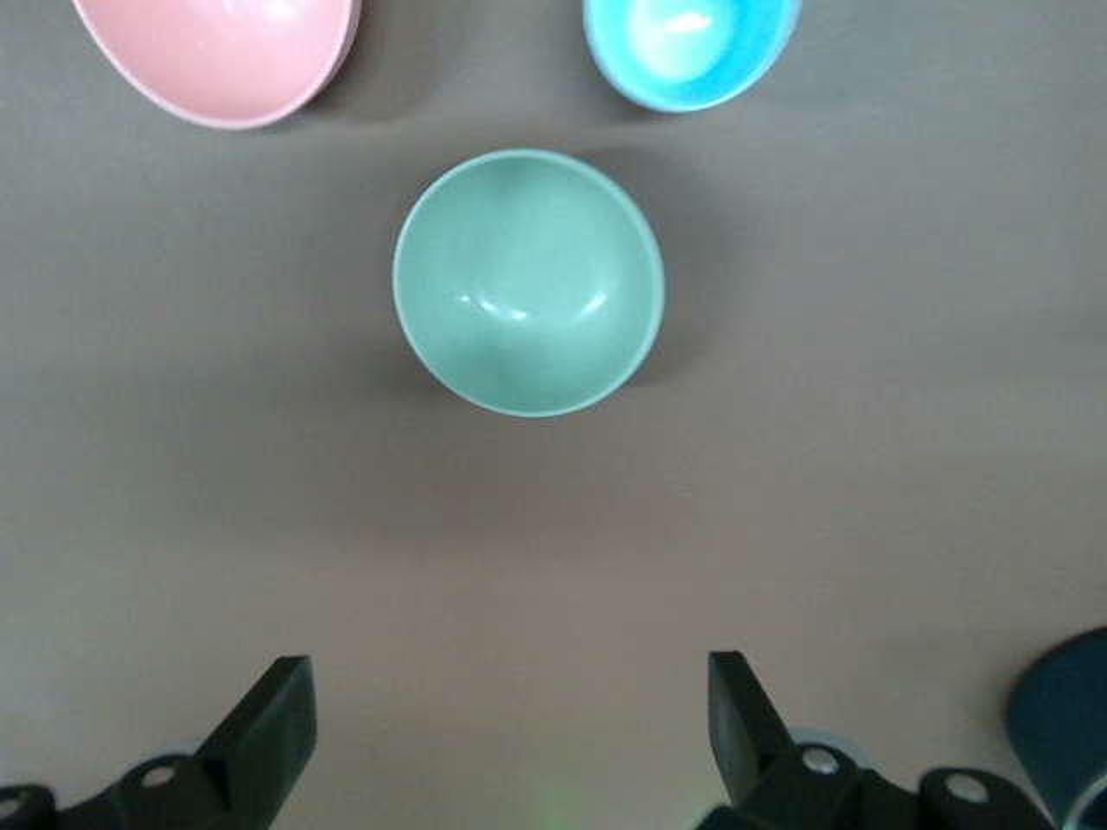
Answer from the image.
If someone slid the green bowl at pixel column 528, row 280 over to the blue bowl at pixel column 678, row 56, would it travel up or down in the frame? Return JSON.
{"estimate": "up"}
Is the green bowl at pixel column 528, row 280 broader than 200 millimetres? Return JSON.
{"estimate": false}
